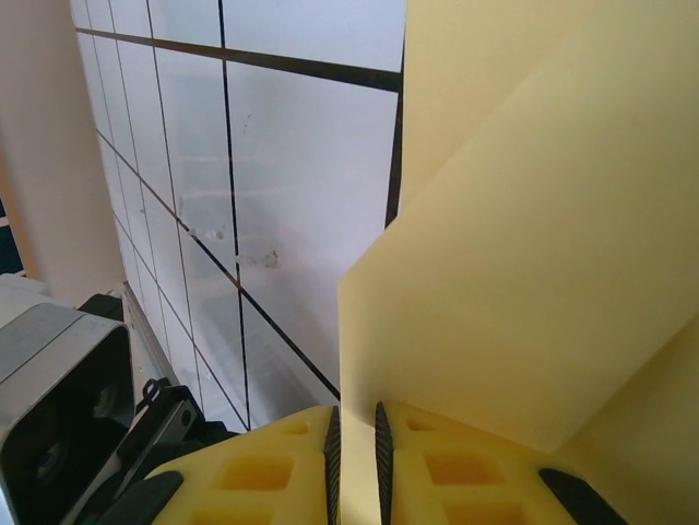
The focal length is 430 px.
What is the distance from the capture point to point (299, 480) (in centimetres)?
6.1

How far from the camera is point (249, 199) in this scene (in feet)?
0.558

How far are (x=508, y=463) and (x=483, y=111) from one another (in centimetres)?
5.8

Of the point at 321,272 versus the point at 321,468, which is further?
the point at 321,272

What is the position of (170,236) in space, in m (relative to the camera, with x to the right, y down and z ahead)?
(-0.125, -0.021, 0.301)

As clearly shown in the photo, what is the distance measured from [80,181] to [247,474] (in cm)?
58.1

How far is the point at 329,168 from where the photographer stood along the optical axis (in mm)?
119

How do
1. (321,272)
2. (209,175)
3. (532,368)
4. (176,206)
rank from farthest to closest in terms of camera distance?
(176,206), (209,175), (321,272), (532,368)

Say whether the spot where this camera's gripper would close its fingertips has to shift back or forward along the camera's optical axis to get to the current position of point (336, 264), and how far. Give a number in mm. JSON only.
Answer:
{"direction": "forward", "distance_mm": 35}

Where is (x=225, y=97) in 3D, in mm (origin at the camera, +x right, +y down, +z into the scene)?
(-48, -66, 167)

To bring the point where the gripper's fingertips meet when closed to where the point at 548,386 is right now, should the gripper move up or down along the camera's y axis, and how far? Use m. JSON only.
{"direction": "up", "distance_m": 0.017}

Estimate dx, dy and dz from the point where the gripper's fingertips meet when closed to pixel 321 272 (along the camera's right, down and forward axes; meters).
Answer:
(-0.011, -0.033, 0.044)

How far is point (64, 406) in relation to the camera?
0.317ft

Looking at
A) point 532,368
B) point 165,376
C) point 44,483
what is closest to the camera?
point 532,368

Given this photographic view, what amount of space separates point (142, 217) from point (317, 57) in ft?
1.037

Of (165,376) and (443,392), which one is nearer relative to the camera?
(443,392)

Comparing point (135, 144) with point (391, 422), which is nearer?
point (391, 422)

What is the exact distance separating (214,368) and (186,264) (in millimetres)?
71

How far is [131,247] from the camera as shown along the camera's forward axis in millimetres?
479

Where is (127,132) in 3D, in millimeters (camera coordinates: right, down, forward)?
(-179, -108, 346)

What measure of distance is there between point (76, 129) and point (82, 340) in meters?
0.516

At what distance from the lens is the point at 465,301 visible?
0.221 ft

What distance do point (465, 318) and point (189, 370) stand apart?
0.344 metres

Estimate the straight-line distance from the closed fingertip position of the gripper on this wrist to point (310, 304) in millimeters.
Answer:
61

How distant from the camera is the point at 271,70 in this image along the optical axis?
0.435 ft

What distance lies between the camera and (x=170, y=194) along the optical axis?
0.272 m

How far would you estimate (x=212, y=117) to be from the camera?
0.182m
